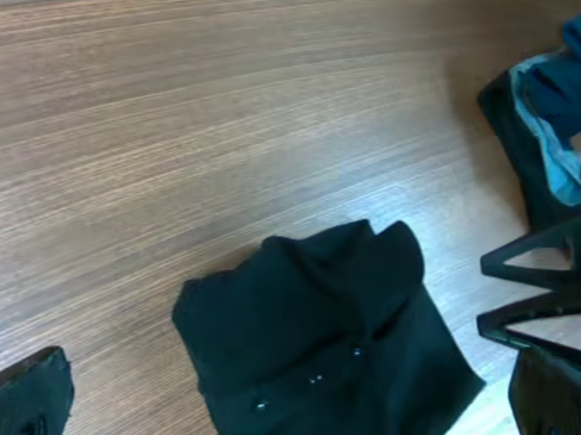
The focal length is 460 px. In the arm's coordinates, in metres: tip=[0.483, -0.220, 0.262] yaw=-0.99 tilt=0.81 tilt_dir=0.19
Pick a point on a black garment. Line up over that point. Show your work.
Black garment: at (339, 381)
Going straight down, the gripper lands at: (155, 347)
Offset right in the image ≈ 0.134 m
Offset up in the image ≈ -0.024 m
Image right, in the arm's axes = (cos(yaw), sin(yaw)) = (cos(-0.99), sin(-0.99)) = (0.549, -0.836)
Image up, in the arm's axes = (-sin(yaw), cos(yaw)) = (0.836, 0.549)
Move = offset right × image right + offset up × image up = 0.134 × (0.549, -0.836) + (-0.024) × (0.836, 0.549) = (0.054, -0.125) m
Target = tip + move = (0.483, -0.220) + (0.054, -0.125) = (0.537, -0.345) m
Distance to move = √(0.054² + (-0.125)²) = 0.136 m
Already lined up (within 0.02 m)? 0.136 ≥ 0.02, so no
